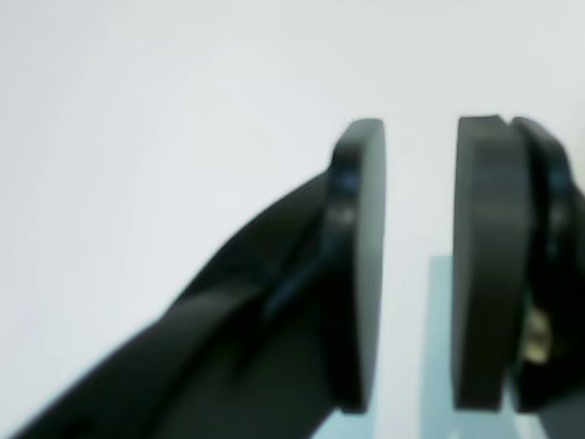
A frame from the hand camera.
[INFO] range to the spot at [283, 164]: 20.2 centimeters
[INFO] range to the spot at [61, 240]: 22.6 centimeters
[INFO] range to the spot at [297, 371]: 9.1 centimeters
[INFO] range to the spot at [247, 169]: 20.6 centimeters
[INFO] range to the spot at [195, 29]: 21.6 centimeters
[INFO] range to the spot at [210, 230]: 20.8 centimeters
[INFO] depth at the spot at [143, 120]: 22.0 centimeters
